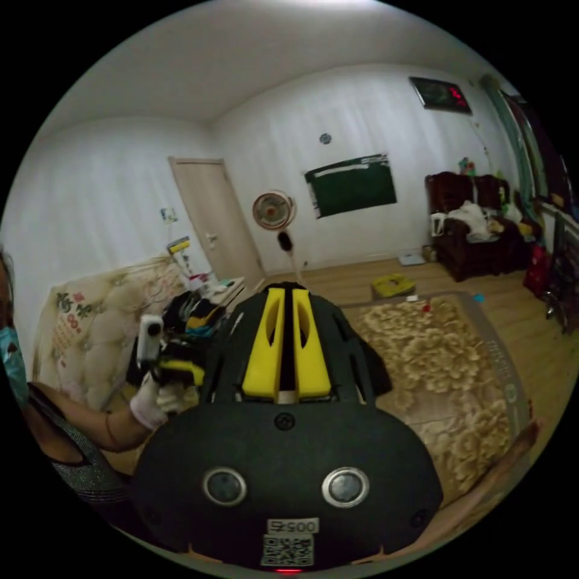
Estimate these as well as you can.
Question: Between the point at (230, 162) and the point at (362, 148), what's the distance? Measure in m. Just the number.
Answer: 1.96

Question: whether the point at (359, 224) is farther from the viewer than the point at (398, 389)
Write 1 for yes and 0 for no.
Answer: 1

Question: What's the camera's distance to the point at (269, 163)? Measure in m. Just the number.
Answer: 2.02

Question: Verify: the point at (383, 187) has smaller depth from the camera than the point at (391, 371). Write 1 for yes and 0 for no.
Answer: 0

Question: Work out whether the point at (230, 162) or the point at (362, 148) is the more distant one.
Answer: point at (230, 162)

